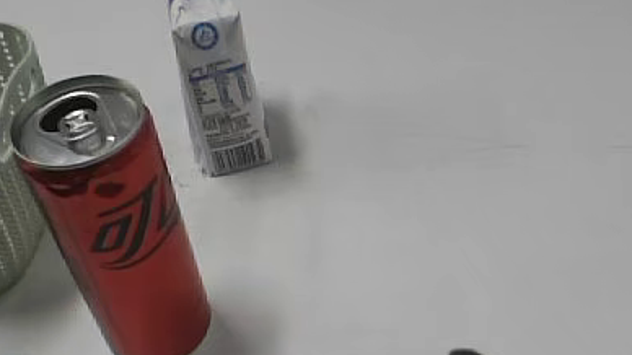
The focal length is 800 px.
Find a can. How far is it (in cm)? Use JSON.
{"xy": [88, 153], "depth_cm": 29.8}
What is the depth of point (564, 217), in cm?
41.0
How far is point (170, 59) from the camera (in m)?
0.567
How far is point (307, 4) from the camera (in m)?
0.582
